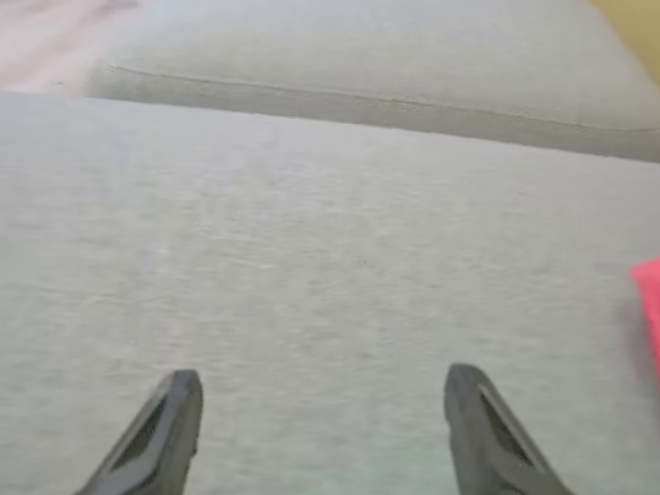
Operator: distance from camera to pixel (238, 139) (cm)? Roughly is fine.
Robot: ~33cm.
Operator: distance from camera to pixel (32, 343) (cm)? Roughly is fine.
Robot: ~19cm.
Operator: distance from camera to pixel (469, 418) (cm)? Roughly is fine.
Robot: ~9cm.
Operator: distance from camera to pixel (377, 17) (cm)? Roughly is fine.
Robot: ~62cm.
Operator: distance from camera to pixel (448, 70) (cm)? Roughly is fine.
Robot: ~55cm.
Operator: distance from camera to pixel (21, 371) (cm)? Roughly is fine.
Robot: ~18cm.
